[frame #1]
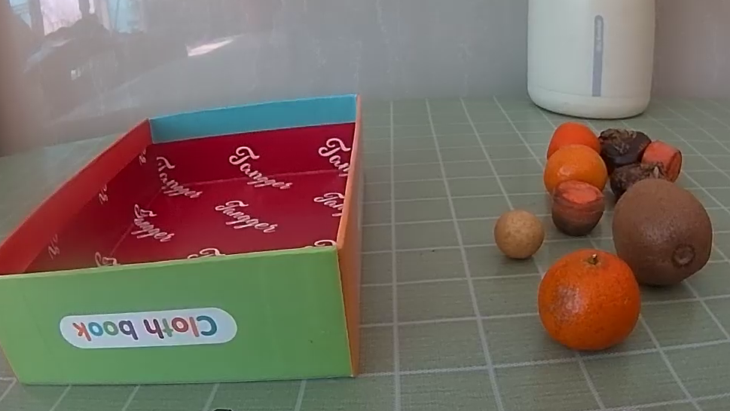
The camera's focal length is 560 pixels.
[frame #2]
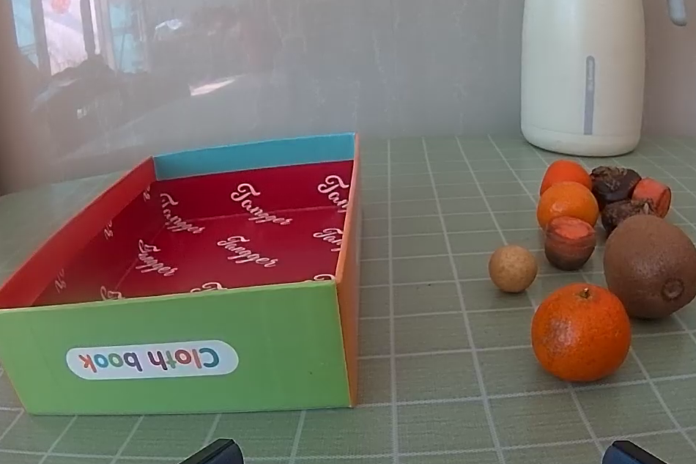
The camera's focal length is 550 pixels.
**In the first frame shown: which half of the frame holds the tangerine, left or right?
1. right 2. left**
1.

